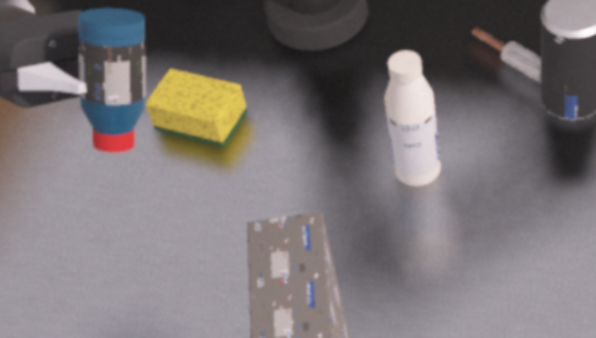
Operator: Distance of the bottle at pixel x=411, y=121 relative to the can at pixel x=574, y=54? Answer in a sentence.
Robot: They're about 18 cm apart.
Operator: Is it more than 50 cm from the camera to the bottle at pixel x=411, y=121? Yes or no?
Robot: yes
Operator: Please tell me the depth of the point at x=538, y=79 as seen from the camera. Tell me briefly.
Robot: About 125 cm.
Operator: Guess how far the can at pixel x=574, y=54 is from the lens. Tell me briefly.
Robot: Approximately 115 cm.
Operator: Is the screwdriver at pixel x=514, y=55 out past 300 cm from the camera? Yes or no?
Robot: no
